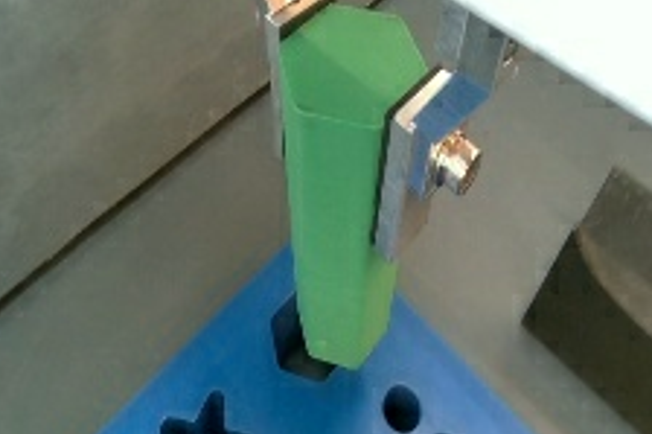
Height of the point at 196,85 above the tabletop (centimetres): 2.8
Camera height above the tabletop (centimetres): 26.1
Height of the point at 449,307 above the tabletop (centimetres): 0.0
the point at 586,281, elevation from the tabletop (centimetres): 5.7
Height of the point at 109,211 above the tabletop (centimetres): 0.0
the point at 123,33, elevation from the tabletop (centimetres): 6.5
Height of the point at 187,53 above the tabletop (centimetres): 4.3
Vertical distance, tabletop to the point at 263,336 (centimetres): 4.9
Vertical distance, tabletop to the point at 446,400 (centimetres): 4.9
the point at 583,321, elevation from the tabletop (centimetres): 3.4
